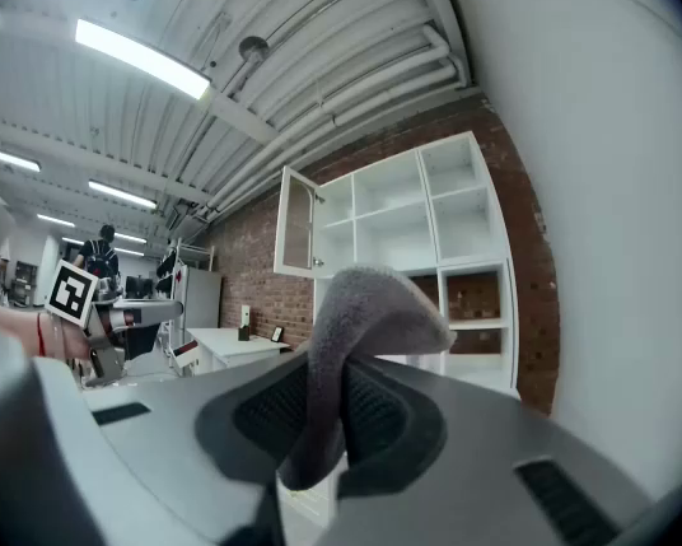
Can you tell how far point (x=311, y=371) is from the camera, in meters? 0.102m
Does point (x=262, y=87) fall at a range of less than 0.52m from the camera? no
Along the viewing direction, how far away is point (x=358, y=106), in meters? 1.196m
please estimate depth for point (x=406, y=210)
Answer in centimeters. 95.8cm
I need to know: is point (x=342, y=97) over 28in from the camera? yes
